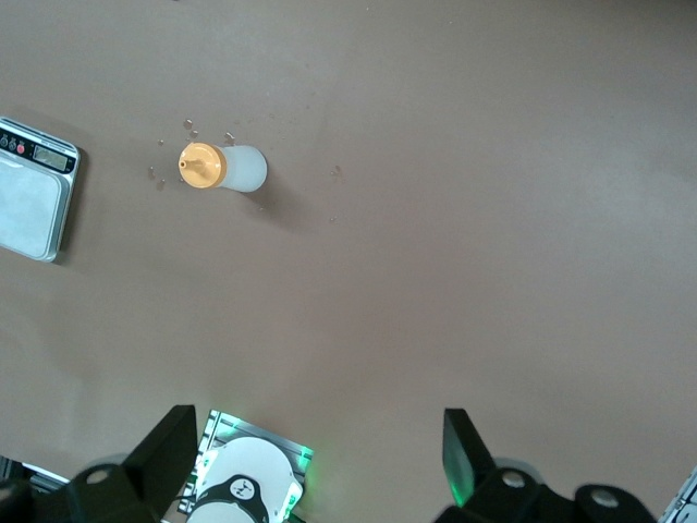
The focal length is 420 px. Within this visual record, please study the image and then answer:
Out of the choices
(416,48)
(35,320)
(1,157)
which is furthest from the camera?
(35,320)

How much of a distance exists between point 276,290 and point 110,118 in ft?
1.242

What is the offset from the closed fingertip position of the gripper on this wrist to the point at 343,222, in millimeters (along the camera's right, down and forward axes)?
(-1, -123, 495)

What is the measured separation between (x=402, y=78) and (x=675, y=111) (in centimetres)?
38.3

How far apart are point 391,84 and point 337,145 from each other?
11.8cm

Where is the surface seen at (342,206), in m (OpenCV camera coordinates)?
(-0.014, -0.088, 0.653)

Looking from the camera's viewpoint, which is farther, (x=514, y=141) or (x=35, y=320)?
(x=35, y=320)

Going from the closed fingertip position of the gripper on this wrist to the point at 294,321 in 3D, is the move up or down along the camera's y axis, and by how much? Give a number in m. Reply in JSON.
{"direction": "down", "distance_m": 0.037}

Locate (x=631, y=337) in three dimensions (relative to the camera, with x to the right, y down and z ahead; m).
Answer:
(0.434, 0.115, 0.648)

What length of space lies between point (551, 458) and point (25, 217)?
0.948 m

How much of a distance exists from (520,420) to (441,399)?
133 mm

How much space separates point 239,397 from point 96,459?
12.69 inches

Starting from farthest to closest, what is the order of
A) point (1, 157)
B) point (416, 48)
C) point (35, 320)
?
point (35, 320)
point (1, 157)
point (416, 48)

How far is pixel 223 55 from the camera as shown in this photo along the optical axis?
627 millimetres

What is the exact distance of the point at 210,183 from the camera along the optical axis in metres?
0.505

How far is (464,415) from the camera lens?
0.138 meters

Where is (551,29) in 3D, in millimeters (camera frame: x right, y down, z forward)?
(277, -323, 577)

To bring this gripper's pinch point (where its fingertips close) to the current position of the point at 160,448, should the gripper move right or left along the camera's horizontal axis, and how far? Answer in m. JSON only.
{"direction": "left", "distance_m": 0.045}

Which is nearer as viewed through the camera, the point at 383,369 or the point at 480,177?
the point at 480,177

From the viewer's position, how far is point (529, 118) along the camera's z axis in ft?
1.976

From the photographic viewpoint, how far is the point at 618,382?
2.180 feet

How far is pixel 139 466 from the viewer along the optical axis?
11.3 centimetres

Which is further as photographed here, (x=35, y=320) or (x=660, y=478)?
(x=35, y=320)

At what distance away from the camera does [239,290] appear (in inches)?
27.47

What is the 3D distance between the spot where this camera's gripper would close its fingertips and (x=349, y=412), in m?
0.591

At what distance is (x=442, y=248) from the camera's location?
25.62 inches

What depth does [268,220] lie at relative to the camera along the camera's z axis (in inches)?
26.36
